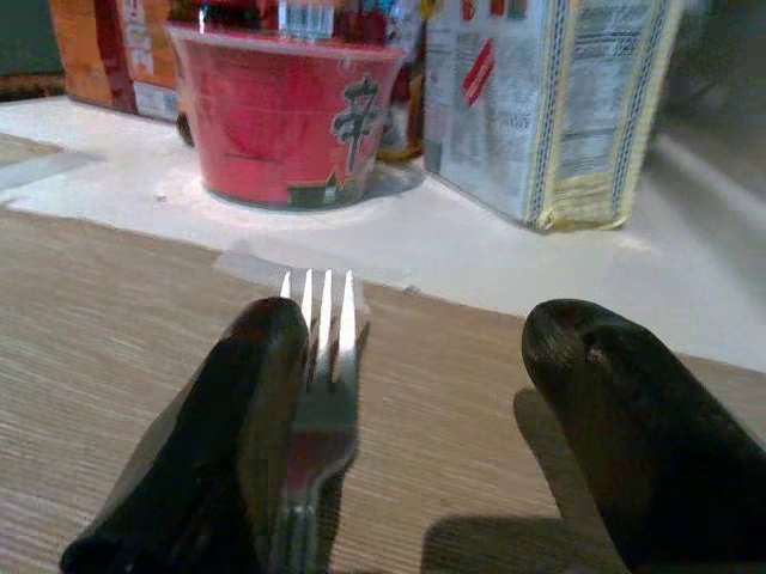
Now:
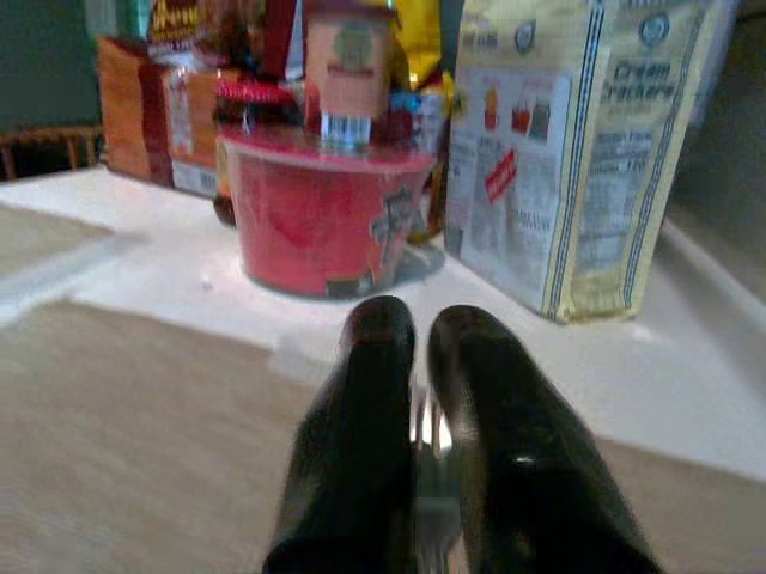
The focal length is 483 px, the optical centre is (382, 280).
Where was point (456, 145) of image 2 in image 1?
[433, 46]
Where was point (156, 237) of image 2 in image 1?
[111, 155]
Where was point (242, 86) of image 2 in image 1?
out of view
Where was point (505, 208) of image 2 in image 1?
[484, 110]
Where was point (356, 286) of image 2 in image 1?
[320, 194]
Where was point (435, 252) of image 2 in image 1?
[414, 172]
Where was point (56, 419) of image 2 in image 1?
out of view
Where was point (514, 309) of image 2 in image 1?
[493, 220]
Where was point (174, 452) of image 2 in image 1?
[94, 341]
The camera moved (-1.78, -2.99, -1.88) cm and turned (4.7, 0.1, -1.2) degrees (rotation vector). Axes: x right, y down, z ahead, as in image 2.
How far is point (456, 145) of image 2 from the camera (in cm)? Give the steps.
Match in image 1: (433, 46)
Lens distortion: small
With the camera's turn undone = (433, 46) rotated by (-4.7, -0.1, 1.2) degrees = (435, 94)
Disparity in y = 94 - 145 = -51 px
Pixels from centre = 94 - 280 = -186 px
Depth = (focal length * move down - pixels from centre * move ahead) / disparity = (483 * (-2.99) - (-186) * (-1.88)) / (-51) = (-1444.17 - 349.68) / (-51) = -1793.85 / (-51) = 35.2 cm
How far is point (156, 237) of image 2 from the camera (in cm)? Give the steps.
Match in image 1: (111, 155)
Lens distortion: small
With the camera's turn undone = (111, 155) rotated by (-4.7, -0.1, 1.2) degrees = (117, 191)
Disparity in y = 191 - 237 = -46 px
Pixels from centre = 191 - 280 = -89 px
Depth = (focal length * move down - pixels from centre * move ahead) / disparity = (483 * (-2.99) - (-89) * (-1.88)) / (-46) = (-1444.17 - 167.32) / (-46) = -1611.49 / (-46) = 35.0 cm
